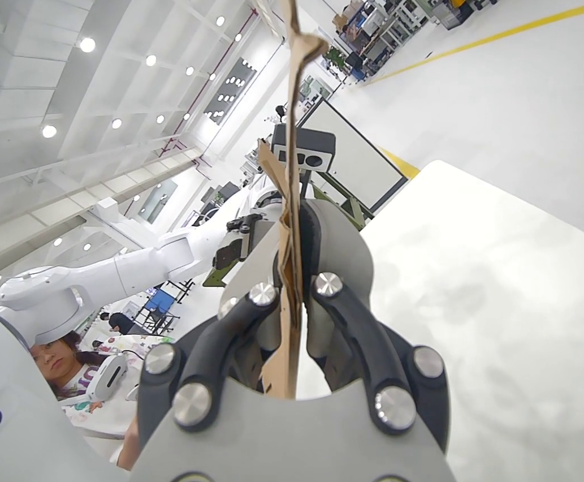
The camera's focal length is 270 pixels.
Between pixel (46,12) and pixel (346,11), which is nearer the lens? Pixel (46,12).
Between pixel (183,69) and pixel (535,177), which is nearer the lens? Pixel (535,177).
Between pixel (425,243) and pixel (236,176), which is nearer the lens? Pixel (425,243).
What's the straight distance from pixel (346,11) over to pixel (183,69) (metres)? 3.54 m.
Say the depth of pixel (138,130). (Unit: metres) 5.66 m.
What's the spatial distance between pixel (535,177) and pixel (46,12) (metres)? 5.07 m.
